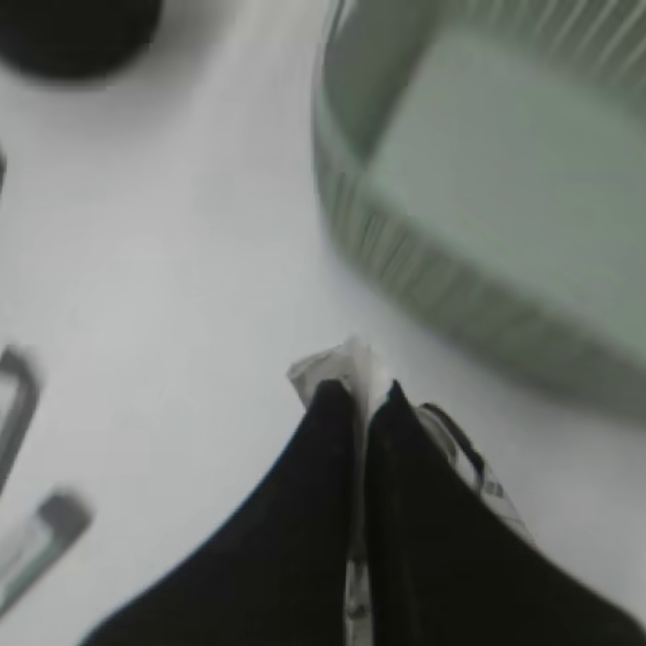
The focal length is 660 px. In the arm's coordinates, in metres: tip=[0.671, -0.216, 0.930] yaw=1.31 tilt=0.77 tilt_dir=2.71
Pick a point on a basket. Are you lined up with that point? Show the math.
Basket: at (560, 175)
Where the gripper would land if it went straight down: (294, 484)
Gap right in the picture ~ 0.126 m
Gap up in the picture ~ 0.143 m
Picture right, in the arm's axes = (cos(yaw), sin(yaw)) = (cos(1.31), sin(1.31)) = (0.258, 0.966)
Picture up, in the arm's axes = (-sin(yaw), cos(yaw)) = (-0.966, 0.258)
Move = gap right * picture right + gap up * picture up = 0.126 * (0.258, 0.966) + 0.143 * (-0.966, 0.258) = (-0.106, 0.159) m
New position = tip + move = (0.671, -0.216) + (-0.106, 0.159) = (0.565, -0.057) m
Distance to move = sqrt((-0.106)**2 + 0.159**2) = 0.191 m
Lined up (within 0.02 m)? 0.191 >= 0.02, so no
